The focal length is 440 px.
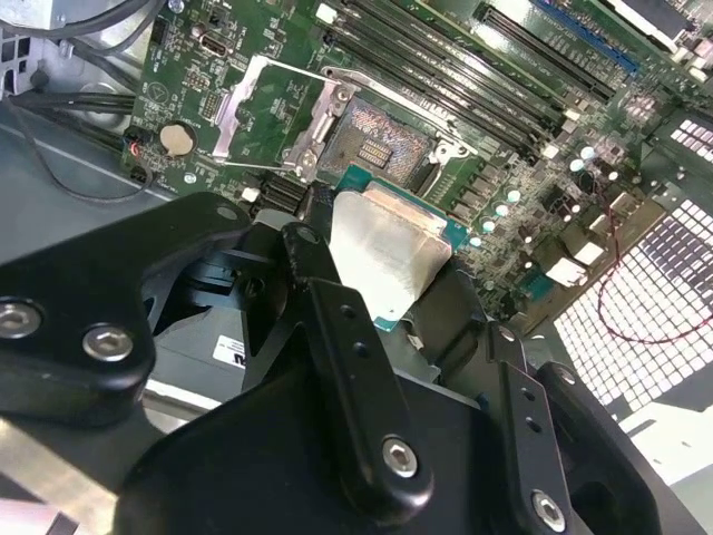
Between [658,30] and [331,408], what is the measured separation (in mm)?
206

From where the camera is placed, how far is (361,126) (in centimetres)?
26.7

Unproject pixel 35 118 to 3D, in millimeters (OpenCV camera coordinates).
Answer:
(-207, -95, 283)

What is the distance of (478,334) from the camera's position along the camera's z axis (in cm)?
12.0

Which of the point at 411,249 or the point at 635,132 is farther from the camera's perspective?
the point at 635,132

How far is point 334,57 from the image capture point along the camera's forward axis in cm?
24.8

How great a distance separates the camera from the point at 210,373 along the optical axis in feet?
0.69

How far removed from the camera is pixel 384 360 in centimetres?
7.8

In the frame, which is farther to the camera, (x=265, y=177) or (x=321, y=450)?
(x=265, y=177)

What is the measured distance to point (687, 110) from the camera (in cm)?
25.1

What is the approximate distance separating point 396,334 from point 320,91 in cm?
16.9

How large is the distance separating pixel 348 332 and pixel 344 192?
0.07m

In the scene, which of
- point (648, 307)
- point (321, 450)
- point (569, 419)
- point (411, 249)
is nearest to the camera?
point (321, 450)

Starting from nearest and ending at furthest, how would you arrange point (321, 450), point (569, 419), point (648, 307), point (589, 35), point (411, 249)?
1. point (321, 450)
2. point (569, 419)
3. point (411, 249)
4. point (589, 35)
5. point (648, 307)

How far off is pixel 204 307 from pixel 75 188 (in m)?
0.21

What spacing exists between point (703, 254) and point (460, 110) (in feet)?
0.50

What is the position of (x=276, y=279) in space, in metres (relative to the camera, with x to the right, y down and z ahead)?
(-0.019, 0.003, 0.106)

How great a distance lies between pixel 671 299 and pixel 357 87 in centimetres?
20.9

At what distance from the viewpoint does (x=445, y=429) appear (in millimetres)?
81

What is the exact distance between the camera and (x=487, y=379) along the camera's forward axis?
0.10 metres

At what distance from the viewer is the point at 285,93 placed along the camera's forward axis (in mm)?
260

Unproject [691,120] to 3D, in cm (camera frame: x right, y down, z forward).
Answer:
(19.0, -8.1, 24.6)

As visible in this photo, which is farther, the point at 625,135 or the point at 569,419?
the point at 625,135
